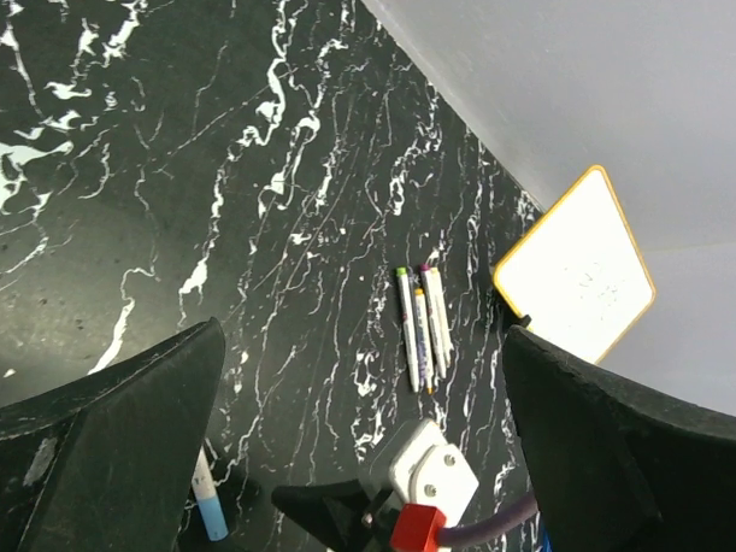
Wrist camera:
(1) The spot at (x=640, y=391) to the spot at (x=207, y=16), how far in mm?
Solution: 387
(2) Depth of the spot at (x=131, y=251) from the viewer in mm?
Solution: 297
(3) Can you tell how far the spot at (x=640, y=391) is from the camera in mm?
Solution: 91
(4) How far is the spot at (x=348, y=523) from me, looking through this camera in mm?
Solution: 297
